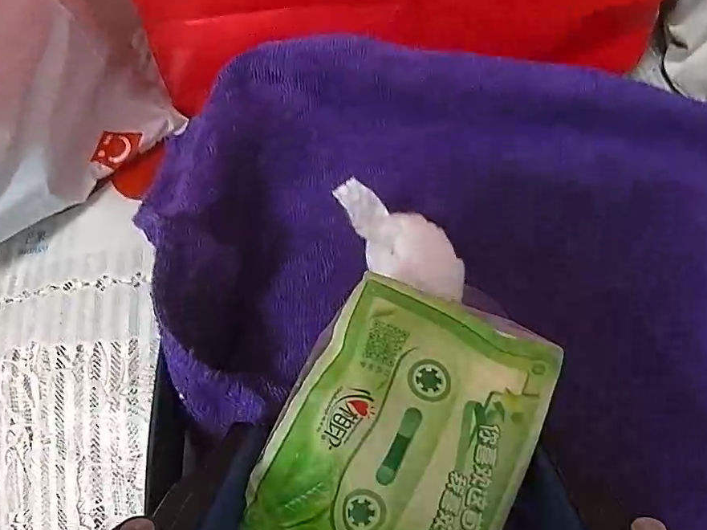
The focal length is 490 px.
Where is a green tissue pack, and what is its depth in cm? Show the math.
Pixel: (388, 474)
Edges: (283, 411), (509, 509)
Size in the image = √((509 − 283)² + (509 − 411)²) = 246 px
Physical size ≈ 5.4 cm
Distance = focal length × physical size ÷ size in the image = 490 × 5.4 ÷ 246 = 10.8 cm
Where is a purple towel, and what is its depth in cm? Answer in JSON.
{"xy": [584, 195], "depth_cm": 18.6}
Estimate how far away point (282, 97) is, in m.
0.17
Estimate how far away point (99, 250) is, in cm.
17.0
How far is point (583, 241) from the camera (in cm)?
17.8
